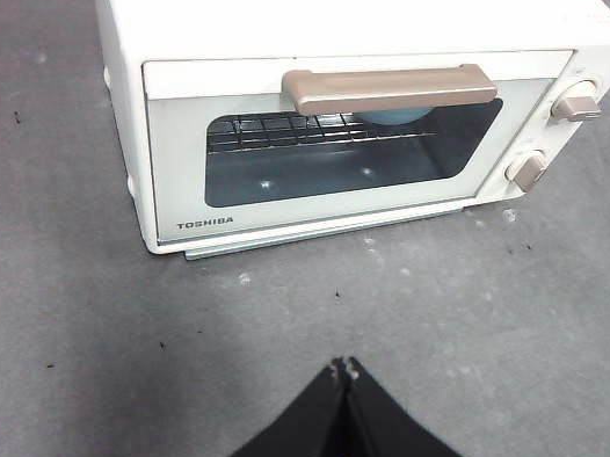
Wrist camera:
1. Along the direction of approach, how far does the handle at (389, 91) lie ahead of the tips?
Around 21.9 cm to go.
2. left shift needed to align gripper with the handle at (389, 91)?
no
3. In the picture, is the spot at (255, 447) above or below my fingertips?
The spot at (255, 447) appears below the fingertips in the picture.
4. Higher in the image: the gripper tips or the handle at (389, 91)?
The handle at (389, 91) is higher in the image.
